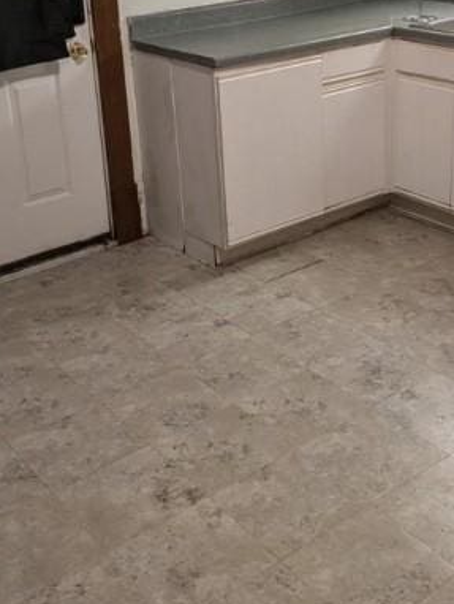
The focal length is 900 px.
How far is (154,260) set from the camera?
3895mm

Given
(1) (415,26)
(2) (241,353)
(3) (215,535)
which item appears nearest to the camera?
(3) (215,535)

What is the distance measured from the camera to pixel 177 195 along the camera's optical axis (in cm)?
384

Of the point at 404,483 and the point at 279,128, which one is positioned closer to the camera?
the point at 404,483

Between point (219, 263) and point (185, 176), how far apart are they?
390mm

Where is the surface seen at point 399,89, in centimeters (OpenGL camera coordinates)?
(77, 95, -389)

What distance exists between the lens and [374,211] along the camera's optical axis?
424cm

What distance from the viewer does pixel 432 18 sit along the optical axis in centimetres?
390

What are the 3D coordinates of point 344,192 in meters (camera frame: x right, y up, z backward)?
(0.52, 0.49, -3.95)

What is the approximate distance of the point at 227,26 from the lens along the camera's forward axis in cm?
393

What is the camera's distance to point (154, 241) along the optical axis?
4084mm

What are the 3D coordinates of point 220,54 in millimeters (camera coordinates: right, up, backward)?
(-27, 949, -3372)

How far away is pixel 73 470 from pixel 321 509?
717 millimetres

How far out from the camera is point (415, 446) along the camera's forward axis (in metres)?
2.62

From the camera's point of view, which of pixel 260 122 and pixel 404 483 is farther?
pixel 260 122

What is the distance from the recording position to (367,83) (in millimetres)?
3826

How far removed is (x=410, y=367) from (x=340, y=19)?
1.80m

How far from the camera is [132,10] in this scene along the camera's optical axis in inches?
146

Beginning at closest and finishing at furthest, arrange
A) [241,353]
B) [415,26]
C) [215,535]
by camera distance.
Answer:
[215,535], [241,353], [415,26]

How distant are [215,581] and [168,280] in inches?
65.8

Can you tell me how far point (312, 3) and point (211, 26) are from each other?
0.62 metres

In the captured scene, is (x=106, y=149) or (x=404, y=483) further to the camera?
(x=106, y=149)

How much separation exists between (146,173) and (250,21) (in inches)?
33.5
